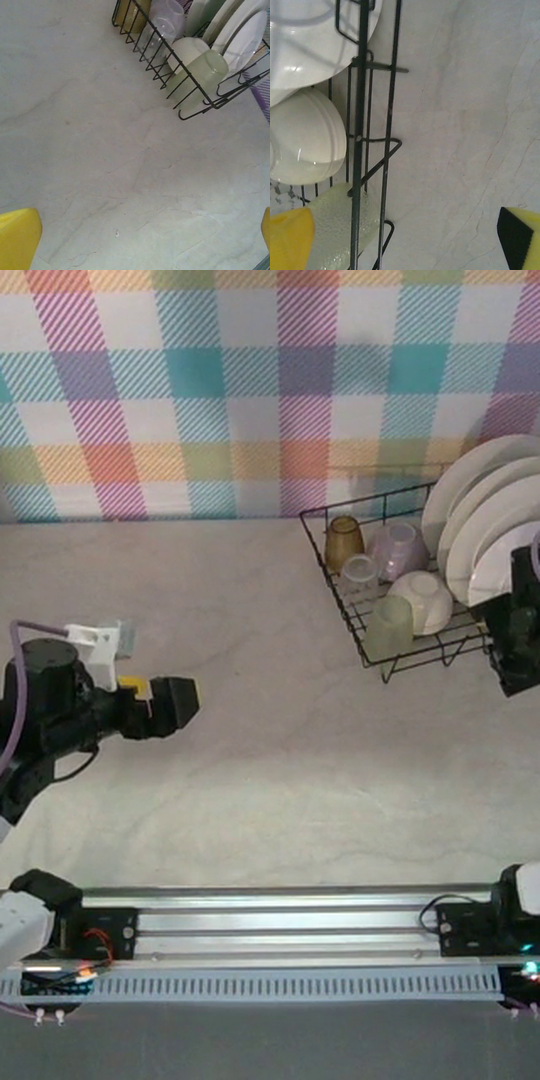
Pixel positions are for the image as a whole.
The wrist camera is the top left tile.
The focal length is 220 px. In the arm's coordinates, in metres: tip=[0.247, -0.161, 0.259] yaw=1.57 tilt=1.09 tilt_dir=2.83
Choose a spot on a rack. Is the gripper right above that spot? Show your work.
Rack: pixel (197, 95)
Going straight down, the gripper lands at: (50, 252)
Gap right in the picture ~ 0.204 m
Gap up in the picture ~ 0.280 m
Picture right, in the arm's axes = (cos(yaw), sin(yaw)) = (cos(1.57), sin(1.57)) = (0.001, 1.000)
Picture up, in the arm's axes = (-sin(yaw), cos(yaw)) = (-1.000, 0.001)
Move = gap right * picture right + gap up * picture up = 0.204 * (0.001, 1.000) + 0.280 * (-1.000, 0.001) = (-0.280, 0.204) m
Goal = tip + move = (0.247, -0.161) + (-0.280, 0.204) = (-0.033, 0.043) m
Length of the move = sqrt((-0.280)**2 + 0.204**2) = 0.346 m
Lined up (within 0.02 m)? 0.346 >= 0.02, so no
